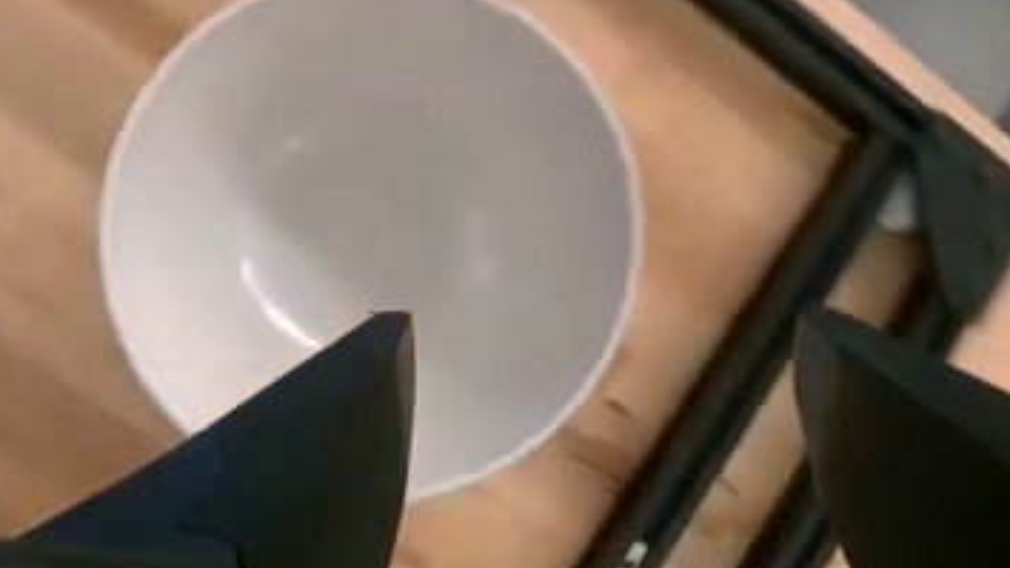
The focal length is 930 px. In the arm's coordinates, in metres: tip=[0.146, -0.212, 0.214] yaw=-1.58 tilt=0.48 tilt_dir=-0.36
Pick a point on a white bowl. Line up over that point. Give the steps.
White bowl: at (375, 149)
Where the gripper would land: (443, 295)
Gap right in the image: about -0.025 m
Gap up in the image: about 0.053 m
Image right, in the arm's axes = (cos(yaw), sin(yaw)) = (cos(-1.58), sin(-1.58)) = (-0.009, -1.000)
Image up, in the arm's axes = (-sin(yaw), cos(yaw)) = (1.000, -0.009)
Move = gap right * image right + gap up * image up = -0.025 * (-0.009, -1.000) + 0.053 * (1.000, -0.009) = (0.053, 0.025) m
New position = tip + move = (0.146, -0.212) + (0.053, 0.025) = (0.199, -0.187) m
Length of the move = sqrt(0.053^2 + 0.025^2) = 0.059 m
Already lined up (within 0.02 m)? 0.059 >= 0.02, so no
